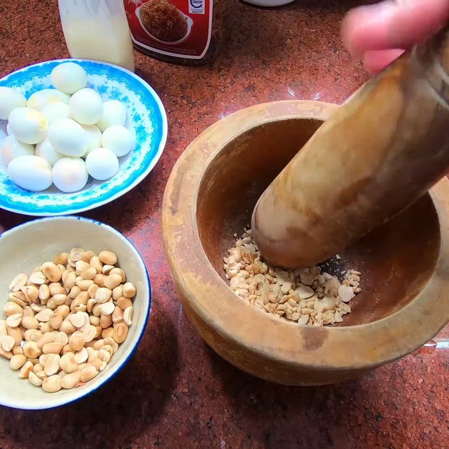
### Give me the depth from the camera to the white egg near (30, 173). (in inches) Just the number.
17.2

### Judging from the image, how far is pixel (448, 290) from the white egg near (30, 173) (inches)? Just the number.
10.9

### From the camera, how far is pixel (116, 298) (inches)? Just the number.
15.8

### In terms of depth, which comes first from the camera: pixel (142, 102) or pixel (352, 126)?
pixel (352, 126)

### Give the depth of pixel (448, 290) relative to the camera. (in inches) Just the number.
13.1

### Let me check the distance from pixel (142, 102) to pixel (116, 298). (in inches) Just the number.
6.4

